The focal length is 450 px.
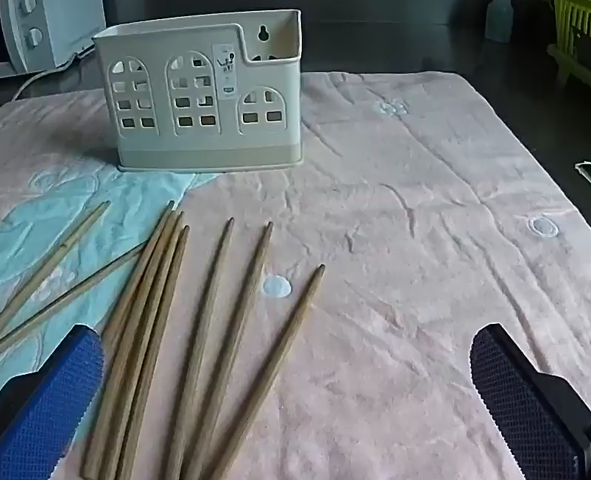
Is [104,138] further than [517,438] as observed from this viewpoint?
Yes

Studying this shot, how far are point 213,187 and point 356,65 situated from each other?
0.469m

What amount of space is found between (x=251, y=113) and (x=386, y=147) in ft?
0.498

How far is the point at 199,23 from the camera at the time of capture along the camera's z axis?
403mm

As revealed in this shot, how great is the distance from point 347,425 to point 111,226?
0.849 feet

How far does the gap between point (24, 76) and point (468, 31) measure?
3.665 feet

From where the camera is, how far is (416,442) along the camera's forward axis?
21.4 centimetres

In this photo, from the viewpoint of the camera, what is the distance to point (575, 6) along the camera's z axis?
0.600m

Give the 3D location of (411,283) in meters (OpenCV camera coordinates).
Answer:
(0.080, 0.031, 0.308)

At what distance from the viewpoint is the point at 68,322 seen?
28.5 cm

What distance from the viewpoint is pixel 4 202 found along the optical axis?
0.402m

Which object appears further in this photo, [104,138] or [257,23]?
[104,138]

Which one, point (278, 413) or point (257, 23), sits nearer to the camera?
point (278, 413)

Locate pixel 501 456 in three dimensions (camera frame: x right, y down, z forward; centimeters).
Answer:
(10.7, 11.5, 20.1)

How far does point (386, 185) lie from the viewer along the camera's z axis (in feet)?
1.322

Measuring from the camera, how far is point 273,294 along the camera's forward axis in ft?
1.003

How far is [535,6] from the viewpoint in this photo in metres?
0.896
